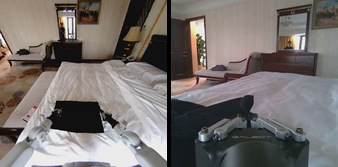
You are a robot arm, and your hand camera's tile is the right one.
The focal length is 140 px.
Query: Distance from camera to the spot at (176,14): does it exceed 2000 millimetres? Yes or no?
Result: yes
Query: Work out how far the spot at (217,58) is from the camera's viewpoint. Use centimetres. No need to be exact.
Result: around 442 centimetres
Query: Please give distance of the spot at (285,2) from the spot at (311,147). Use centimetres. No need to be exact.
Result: around 364 centimetres
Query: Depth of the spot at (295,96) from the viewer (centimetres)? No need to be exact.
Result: around 74 centimetres
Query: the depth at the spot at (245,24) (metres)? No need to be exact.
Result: around 3.83 metres
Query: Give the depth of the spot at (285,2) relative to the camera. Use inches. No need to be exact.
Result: around 131 inches
